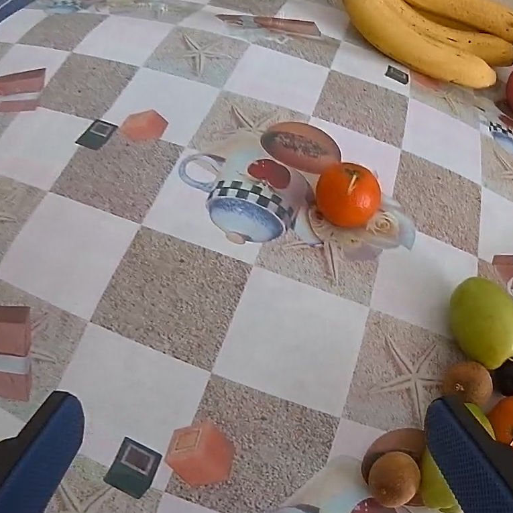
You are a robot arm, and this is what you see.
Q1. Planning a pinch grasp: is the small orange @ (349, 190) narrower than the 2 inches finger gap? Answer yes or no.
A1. Yes.

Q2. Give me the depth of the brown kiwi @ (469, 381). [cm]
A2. 18.1 centimetres.

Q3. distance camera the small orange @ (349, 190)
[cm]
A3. 21.0 centimetres.

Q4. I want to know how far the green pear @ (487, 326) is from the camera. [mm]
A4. 184 millimetres.

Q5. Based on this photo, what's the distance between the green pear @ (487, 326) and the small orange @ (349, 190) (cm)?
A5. 10.2 centimetres.

